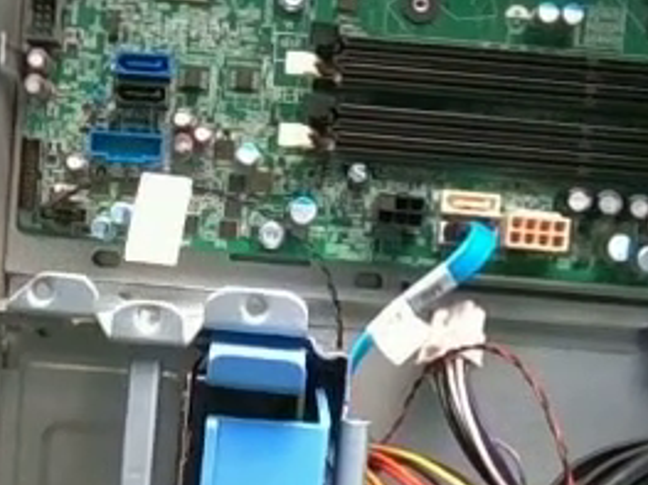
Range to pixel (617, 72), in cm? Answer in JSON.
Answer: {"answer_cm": 31.0}
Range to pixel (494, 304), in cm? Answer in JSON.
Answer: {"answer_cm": 31.7}
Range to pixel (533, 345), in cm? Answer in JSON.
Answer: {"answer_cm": 32.1}
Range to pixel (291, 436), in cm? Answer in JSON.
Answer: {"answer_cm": 16.3}
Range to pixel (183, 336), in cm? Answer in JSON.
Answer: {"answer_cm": 16.1}
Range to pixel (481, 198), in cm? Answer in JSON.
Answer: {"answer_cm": 30.0}
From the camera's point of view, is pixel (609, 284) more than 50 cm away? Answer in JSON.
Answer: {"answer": false}
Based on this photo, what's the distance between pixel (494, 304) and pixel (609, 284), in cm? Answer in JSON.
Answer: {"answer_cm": 3.5}
